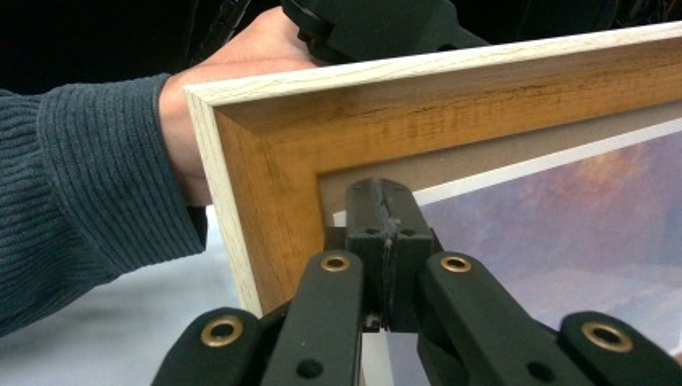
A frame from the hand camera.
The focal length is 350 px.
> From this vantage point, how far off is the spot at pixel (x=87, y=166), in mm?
That's 142 millimeters.
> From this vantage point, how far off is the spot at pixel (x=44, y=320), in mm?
That's 241 millimeters.
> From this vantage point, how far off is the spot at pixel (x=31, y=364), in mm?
That's 218 millimeters.
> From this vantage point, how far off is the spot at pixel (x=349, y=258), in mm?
That's 74 millimeters.
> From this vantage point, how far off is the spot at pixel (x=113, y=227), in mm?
That's 154 millimeters.
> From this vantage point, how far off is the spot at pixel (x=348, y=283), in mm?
That's 66 millimeters.
